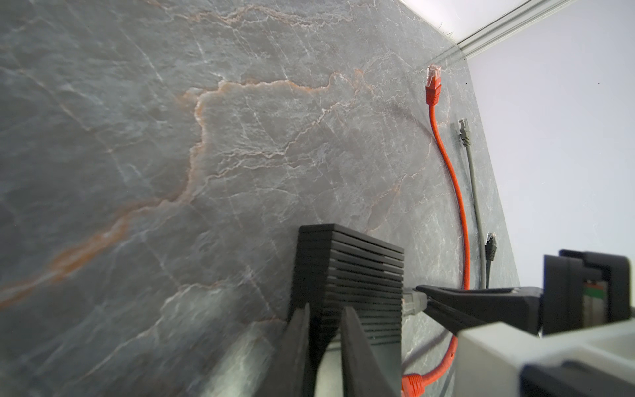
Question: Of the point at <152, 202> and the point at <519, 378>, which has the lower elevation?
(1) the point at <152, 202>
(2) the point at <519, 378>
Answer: 1

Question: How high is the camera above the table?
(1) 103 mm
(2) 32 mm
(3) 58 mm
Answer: 1

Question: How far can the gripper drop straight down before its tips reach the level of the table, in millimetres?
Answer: 26 mm

